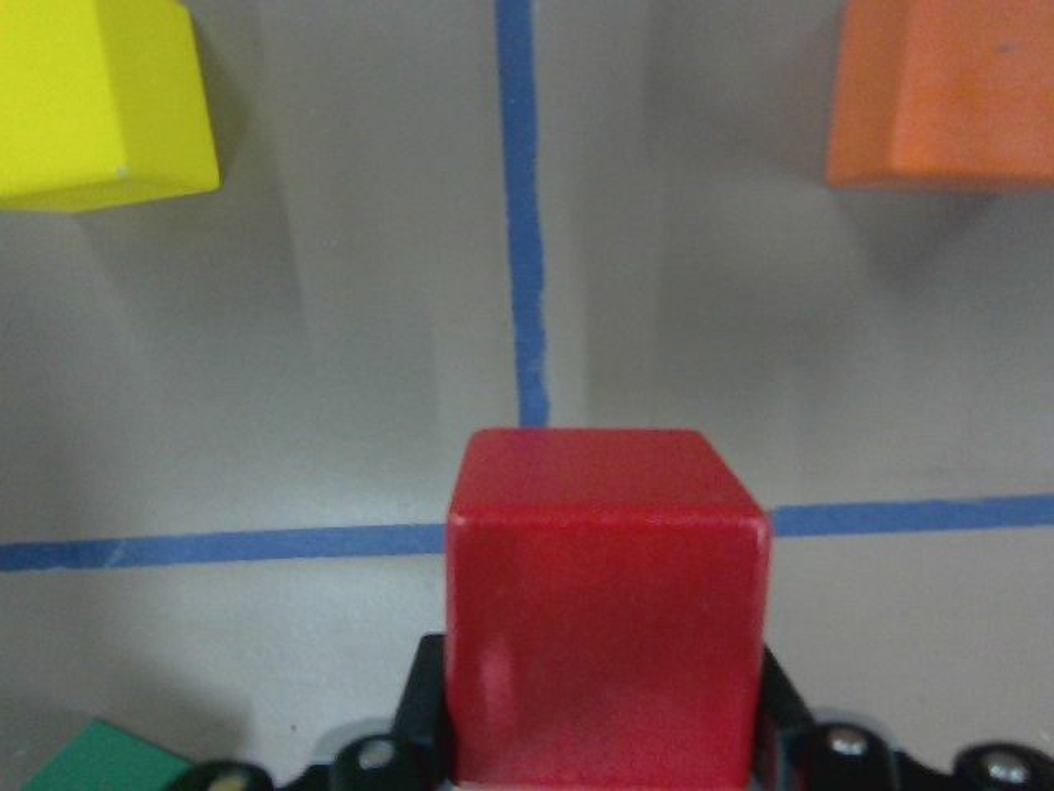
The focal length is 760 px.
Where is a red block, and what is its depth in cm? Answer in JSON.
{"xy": [610, 551], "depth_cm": 11.4}
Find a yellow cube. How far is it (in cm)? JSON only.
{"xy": [104, 114], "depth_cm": 16.8}
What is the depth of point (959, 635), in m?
0.23
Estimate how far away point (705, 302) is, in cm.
21.5
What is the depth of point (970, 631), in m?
0.23
